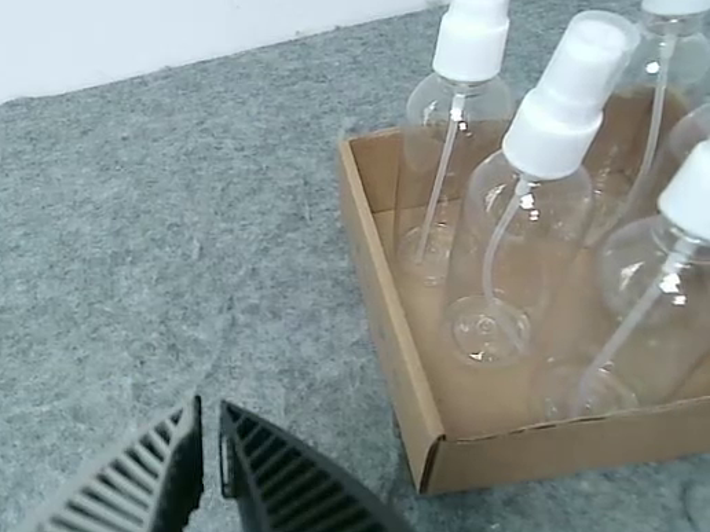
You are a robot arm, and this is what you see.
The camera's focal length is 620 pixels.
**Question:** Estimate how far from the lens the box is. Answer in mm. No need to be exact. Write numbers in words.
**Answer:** two hundred seventy-one millimetres

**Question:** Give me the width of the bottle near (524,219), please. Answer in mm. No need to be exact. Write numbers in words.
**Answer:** thirty-nine millimetres

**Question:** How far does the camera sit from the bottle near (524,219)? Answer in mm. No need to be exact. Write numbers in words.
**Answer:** two hundred nine millimetres

